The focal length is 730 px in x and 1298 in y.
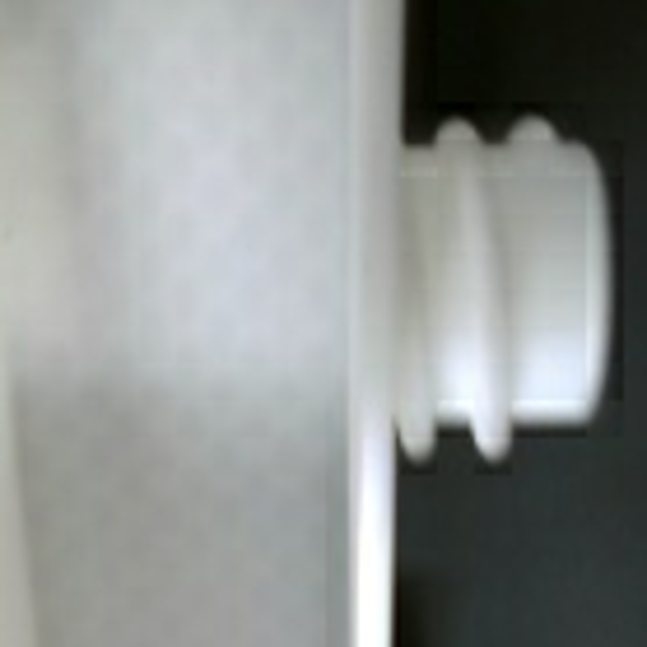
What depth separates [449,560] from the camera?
135 millimetres

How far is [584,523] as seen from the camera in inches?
5.28

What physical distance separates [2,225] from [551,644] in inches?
4.21

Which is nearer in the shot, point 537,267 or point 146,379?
point 537,267

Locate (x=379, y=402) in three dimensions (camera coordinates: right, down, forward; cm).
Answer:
(0.6, 0.5, 8.0)

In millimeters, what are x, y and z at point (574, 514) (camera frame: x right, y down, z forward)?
(46, 20, 134)

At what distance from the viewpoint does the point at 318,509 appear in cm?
13.3

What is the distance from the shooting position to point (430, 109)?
118 mm

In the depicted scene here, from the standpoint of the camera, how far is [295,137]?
0.12 m

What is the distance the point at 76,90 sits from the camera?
11.7 cm

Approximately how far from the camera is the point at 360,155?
0.08 m

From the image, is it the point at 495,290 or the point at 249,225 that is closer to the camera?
the point at 495,290

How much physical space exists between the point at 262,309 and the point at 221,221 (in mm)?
11

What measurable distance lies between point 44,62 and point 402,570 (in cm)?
7.8

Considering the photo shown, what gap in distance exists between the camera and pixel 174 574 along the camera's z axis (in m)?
0.14

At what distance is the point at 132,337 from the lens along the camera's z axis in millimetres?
125

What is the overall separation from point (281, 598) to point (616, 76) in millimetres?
77

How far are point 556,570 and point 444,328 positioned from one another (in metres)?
0.06

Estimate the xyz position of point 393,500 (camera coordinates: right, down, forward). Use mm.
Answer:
(13, 18, 133)

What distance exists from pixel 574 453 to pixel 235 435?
0.199 feet

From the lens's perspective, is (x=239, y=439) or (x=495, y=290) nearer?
(x=495, y=290)
